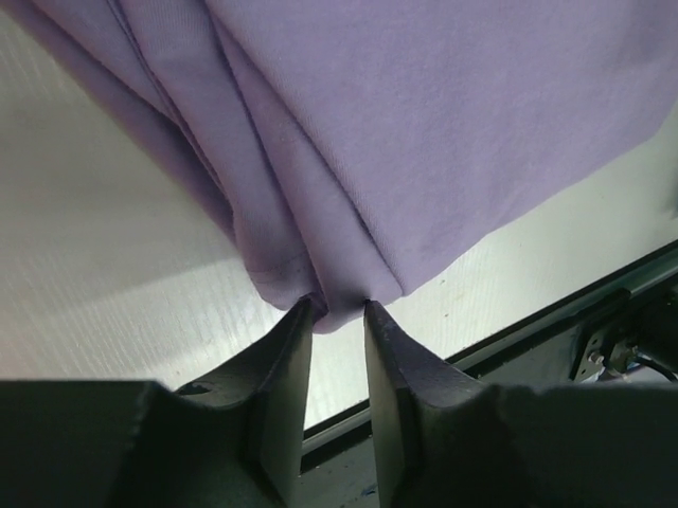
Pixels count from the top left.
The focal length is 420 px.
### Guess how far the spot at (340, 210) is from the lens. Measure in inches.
It's about 5.2 in away.

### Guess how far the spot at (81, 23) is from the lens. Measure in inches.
It's about 3.8 in away.

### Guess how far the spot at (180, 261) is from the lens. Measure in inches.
It's about 6.0 in away.

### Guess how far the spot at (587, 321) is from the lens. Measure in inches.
It's about 13.7 in away.

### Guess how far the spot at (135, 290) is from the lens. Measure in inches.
It's about 5.9 in away.

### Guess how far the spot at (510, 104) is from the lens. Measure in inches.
It's about 6.2 in away.

